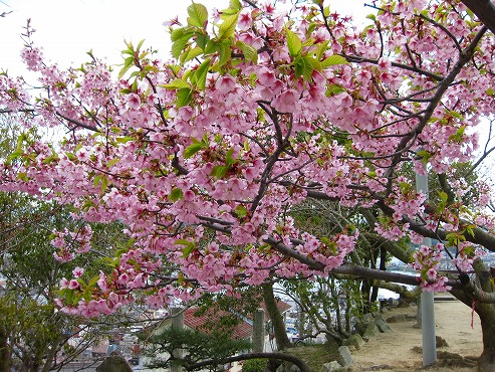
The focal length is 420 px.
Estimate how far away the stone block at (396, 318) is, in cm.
876.6
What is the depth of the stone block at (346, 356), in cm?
536.3
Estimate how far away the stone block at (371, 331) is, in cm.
716.2
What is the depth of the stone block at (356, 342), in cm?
642.2
